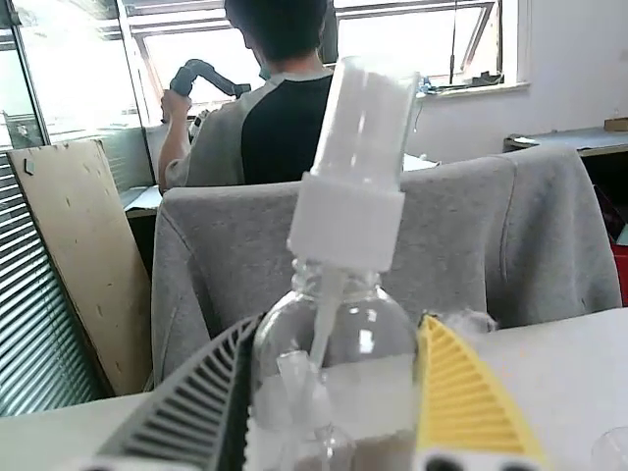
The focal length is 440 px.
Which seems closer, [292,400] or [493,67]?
[292,400]

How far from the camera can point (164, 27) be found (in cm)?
222.2

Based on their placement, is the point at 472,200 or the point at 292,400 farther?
the point at 472,200

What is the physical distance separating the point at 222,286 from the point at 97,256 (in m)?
0.854

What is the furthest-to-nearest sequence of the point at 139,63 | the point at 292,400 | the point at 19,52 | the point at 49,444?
1. the point at 139,63
2. the point at 19,52
3. the point at 49,444
4. the point at 292,400

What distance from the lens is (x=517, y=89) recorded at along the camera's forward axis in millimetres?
2335

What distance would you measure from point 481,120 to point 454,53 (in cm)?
37.7

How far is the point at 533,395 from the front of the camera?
379 millimetres

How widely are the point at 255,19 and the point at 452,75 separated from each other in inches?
75.86

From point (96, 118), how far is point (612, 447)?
175.7cm

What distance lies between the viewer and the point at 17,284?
3.136 feet

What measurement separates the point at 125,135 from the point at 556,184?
1.762m

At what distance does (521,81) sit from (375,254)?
2576mm

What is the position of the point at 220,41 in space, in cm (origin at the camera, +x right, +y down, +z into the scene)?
(-48.5, -99.0, 225.4)

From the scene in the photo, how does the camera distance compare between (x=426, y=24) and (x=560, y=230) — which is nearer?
(x=560, y=230)

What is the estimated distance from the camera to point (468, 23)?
2.311m

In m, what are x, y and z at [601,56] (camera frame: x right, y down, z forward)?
(1.470, -0.933, 2.284)

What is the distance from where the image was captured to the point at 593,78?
2.314m

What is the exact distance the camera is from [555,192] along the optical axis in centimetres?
49.1

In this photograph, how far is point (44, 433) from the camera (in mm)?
456

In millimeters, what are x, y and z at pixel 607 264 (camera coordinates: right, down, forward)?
(334, 31, 509)

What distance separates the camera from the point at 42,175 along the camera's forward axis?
3.516ft

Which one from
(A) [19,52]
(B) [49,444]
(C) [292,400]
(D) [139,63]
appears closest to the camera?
(C) [292,400]
